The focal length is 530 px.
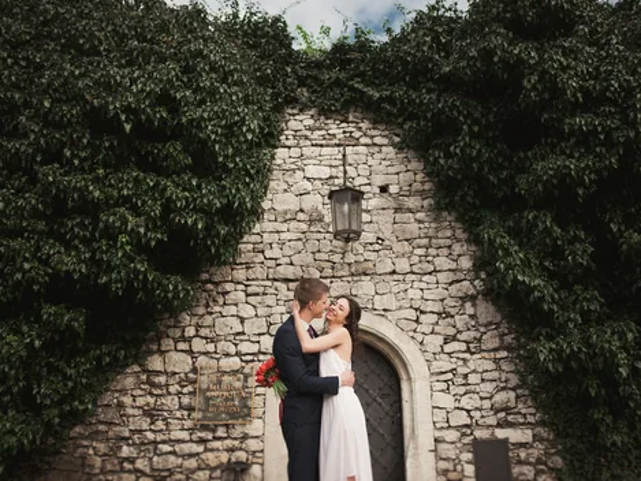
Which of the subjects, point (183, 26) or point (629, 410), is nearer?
point (629, 410)

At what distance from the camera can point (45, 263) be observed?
6085 mm

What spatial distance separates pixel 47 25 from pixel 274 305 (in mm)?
4628

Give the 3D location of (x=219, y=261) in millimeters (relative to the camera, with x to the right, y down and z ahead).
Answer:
(-1262, 265, 6664)

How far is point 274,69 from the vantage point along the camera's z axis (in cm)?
746

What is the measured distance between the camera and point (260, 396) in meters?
6.35

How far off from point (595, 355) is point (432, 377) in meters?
1.82

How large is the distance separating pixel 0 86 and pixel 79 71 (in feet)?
3.34

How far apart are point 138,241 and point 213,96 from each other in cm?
201

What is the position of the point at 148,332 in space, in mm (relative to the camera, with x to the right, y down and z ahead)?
(-2139, 1148, 6641)

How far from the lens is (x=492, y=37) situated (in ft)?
21.8

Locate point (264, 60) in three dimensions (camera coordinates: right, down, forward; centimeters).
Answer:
(-78, -252, 749)

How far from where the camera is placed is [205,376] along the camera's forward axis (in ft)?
21.2

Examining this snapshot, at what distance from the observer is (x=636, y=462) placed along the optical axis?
5.58m

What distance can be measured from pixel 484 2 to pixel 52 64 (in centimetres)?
560

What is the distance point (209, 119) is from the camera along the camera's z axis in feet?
21.3

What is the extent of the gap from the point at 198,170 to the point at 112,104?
1.22 m

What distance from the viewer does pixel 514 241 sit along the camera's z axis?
21.0 feet

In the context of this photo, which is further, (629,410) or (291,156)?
(291,156)

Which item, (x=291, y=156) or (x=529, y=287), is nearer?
(x=529, y=287)

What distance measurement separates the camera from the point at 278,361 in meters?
3.71
